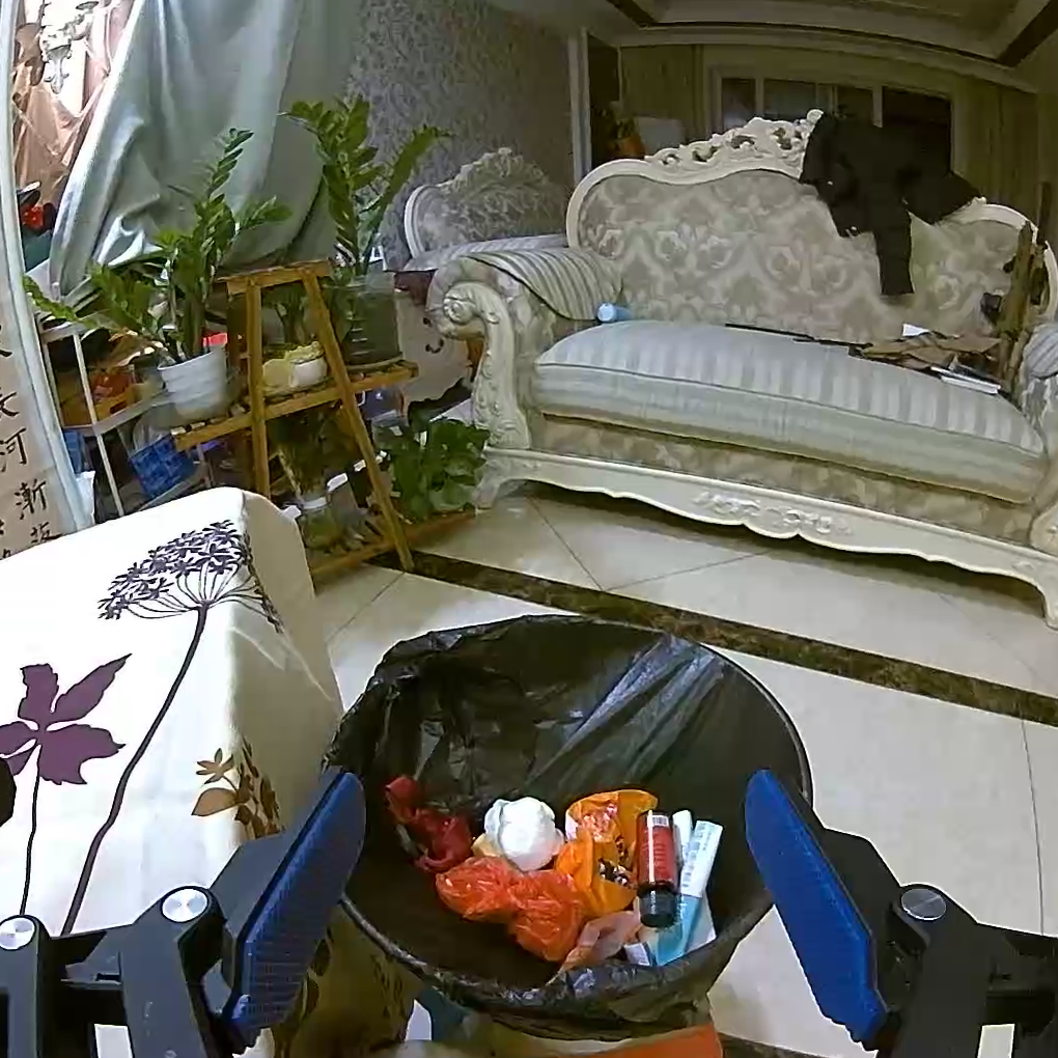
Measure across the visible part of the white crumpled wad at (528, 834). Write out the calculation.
True size ~ 4.8 cm
Opposite edges: (488, 811), (557, 851)
Apparent size = sqrt((557 - 488)**2 + (851 - 811)**2) = 80 px
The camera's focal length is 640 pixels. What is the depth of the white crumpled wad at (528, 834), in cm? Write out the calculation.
Depth = focal length * true size / apparent size = 640 * 4.8 / 80 = 38.4 cm
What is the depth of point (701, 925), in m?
0.323
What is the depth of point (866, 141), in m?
1.389
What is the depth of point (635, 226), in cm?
179.3
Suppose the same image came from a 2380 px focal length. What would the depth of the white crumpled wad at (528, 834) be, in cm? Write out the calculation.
Depth = focal length * true size / apparent size = 2380 * 4.8 / 80 = 142.8 cm
